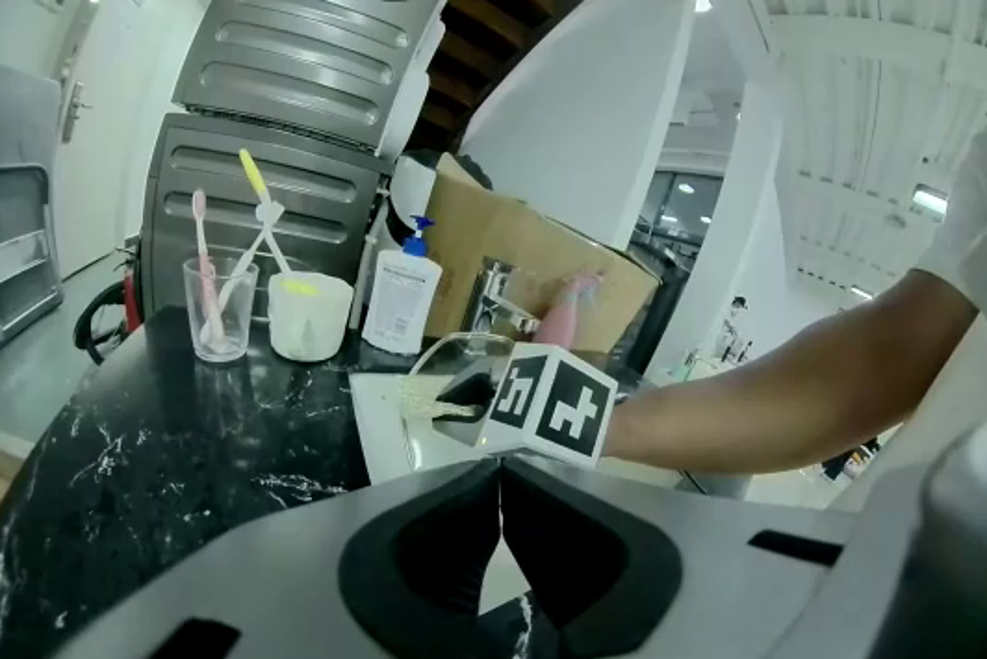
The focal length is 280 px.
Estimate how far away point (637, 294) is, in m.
0.742
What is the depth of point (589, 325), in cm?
72.1
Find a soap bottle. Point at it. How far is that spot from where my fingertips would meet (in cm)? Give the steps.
Where the fingertips would meet: pixel (510, 453), depth ≈ 11.0 cm
Soap bottle: pixel (407, 275), depth ≈ 37.3 cm
Ahead = object depth − fingertip depth = 37.3 − 11.0 = 26.3 cm
Right of the fingertips ≈ -12.4 cm
Down from the fingertips ≈ -12.1 cm
Distance = √(ahead² + right² + down²) = √(26.3² + (-12.4)² + (-12.1)²) = 31.5 cm
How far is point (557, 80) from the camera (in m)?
1.280
